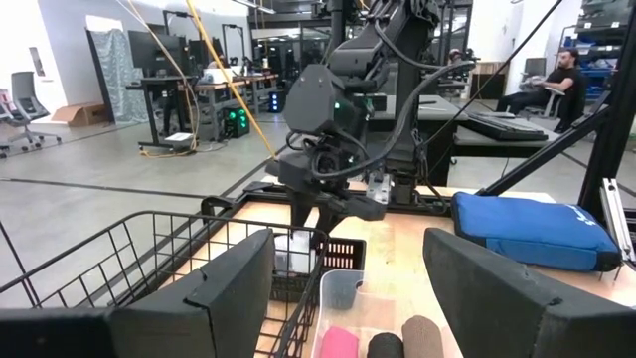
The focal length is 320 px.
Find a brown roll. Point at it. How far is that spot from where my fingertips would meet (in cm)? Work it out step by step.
Where the fingertips would meet: at (350, 238), depth ≈ 11.0 cm
Brown roll: at (420, 329), depth ≈ 33.1 cm
Forward = object depth − fingertip depth = 33.1 − 11.0 = 22.1 cm
Right of the fingertips ≈ 9.4 cm
Down from the fingertips ≈ 13.3 cm
Total distance = √(forward² + right² + down²) = √(22.1² + 9.4² + 13.3²) = 27.5 cm
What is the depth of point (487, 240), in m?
0.52
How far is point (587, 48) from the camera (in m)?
4.45
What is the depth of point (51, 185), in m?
3.12
